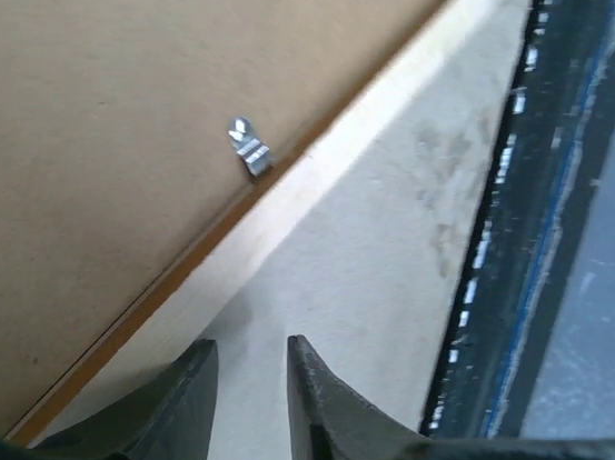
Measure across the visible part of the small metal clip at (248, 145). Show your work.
True size ≈ 1.8 cm
Endpoints: (232, 121), (265, 169)
Size in the image = sqrt((265 - 232)^2 + (169 - 121)^2) = 58 px
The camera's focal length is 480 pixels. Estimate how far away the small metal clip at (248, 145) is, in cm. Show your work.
Depth = focal length * true size / size in the image = 480 * 1.8 / 58 = 14.9 cm
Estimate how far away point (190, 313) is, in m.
0.141
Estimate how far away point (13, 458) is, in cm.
3.8
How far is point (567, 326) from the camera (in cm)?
32.8
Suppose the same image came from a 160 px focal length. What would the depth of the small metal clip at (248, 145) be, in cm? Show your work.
Depth = focal length * true size / size in the image = 160 * 1.8 / 58 = 5.0 cm
